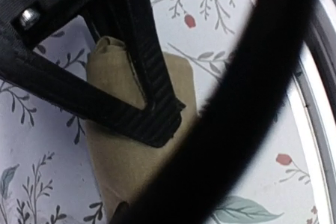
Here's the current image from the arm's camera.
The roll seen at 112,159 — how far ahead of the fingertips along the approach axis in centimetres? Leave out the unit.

0.6

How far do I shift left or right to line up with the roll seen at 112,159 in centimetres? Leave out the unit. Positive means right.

-1.5

